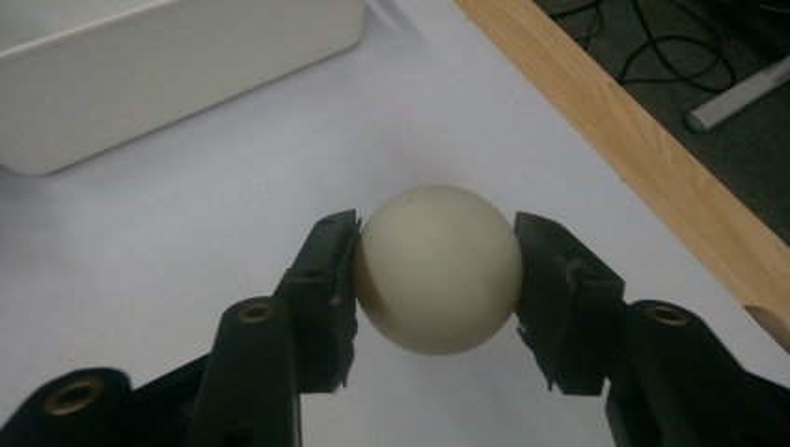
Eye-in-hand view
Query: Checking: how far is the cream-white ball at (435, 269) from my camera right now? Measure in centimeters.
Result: About 8.2 cm.
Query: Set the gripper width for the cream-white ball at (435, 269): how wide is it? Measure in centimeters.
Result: About 3.8 cm.
